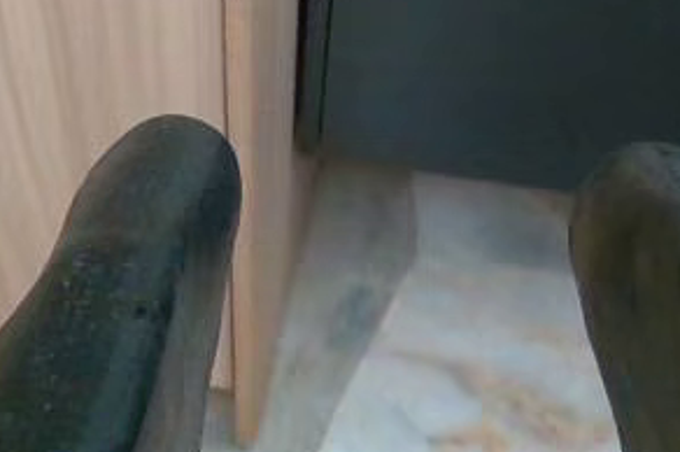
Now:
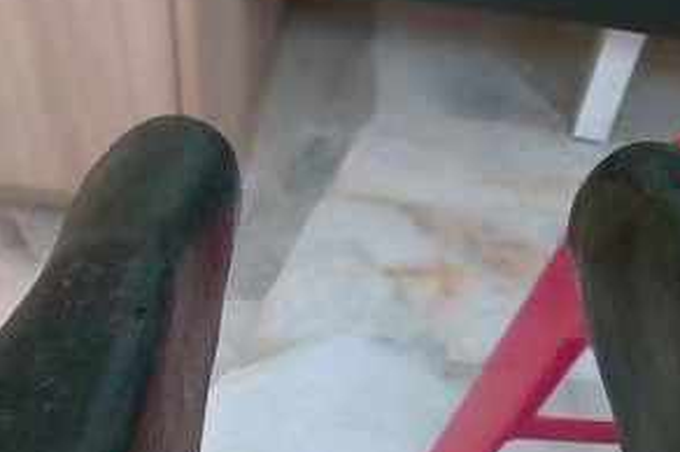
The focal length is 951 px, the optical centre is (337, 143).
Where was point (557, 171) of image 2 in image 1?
hidden
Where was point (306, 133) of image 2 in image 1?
[347, 283]
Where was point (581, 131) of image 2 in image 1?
hidden
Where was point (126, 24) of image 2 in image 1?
hidden
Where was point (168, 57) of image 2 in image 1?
hidden
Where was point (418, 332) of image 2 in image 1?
out of view
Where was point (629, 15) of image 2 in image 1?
out of view
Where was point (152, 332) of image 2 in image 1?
on the gripper
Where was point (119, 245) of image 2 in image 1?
on the gripper
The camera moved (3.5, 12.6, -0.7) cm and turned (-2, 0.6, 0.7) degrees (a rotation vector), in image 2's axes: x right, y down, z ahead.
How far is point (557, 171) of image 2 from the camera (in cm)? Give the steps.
Same point in image 1: hidden, so can't triangulate
Depth by eye ~ 102.3 cm
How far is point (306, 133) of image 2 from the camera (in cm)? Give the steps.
Same point in image 1: (347, 283)
Lens distortion: small
Without the rotation = (347, 283) rotated by (2, -0.6, -0.7) degrees = (339, 249)
Parallax in y = 249 - 133 = 116 px
Pixels from centre = 249 - 143 = 106 px
Depth = (focal length * move down - pixels from centre * move ahead) / parallax = (951 * 12.6 - 106 * (-0.7)) / 116 = (11982.6 - (-74.2)) / 116 = 12056.8 / 116 = 103.9 cm
